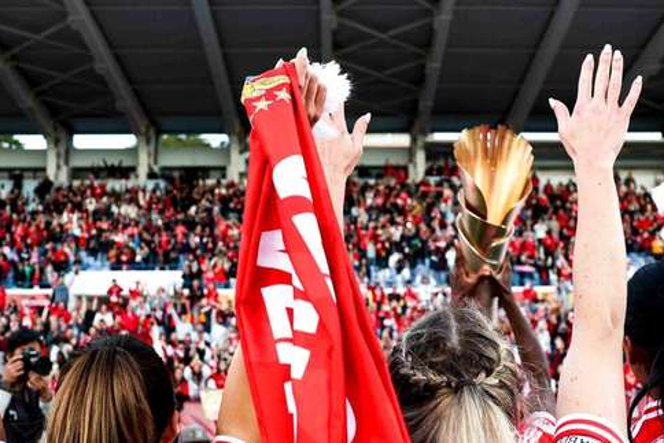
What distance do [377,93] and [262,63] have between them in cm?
392

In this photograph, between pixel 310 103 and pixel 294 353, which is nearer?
pixel 294 353

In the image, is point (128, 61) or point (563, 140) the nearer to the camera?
point (563, 140)

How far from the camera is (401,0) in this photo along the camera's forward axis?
19.4 metres

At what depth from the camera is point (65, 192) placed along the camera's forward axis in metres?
25.1

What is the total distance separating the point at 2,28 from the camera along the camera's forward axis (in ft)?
65.7

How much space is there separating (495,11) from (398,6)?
2475 millimetres

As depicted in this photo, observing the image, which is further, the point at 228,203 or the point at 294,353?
the point at 228,203

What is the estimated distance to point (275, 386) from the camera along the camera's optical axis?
1.41 metres

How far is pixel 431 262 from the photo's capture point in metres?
21.4

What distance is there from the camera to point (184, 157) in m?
26.8

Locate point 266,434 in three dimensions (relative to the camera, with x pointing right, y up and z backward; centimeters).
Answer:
(-11, -38, -139)

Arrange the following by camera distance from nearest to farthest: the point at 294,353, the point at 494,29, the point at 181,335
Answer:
the point at 294,353 → the point at 181,335 → the point at 494,29

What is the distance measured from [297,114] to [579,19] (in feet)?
65.7

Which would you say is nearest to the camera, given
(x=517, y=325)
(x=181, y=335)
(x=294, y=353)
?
(x=294, y=353)

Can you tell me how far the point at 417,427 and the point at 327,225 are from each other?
1.37 feet

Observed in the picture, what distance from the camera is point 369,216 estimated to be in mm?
23698

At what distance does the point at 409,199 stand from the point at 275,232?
22.9m

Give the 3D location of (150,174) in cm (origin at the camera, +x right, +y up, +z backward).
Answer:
(-591, 152, -2599)

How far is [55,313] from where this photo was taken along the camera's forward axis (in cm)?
1836

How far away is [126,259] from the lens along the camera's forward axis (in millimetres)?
21241

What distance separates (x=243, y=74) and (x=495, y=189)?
68.7 ft

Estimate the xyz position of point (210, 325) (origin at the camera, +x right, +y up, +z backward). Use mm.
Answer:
(-2672, -2309, -17470)
